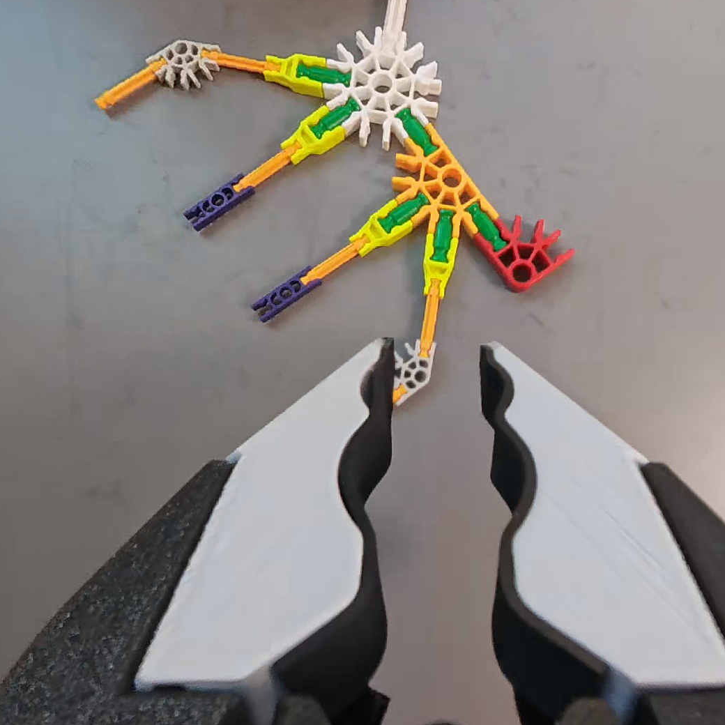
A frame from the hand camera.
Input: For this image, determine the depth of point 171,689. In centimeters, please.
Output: 6.4
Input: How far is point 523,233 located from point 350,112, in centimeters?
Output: 6.9
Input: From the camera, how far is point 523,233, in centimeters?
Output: 18.6
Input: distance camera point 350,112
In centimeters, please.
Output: 19.3
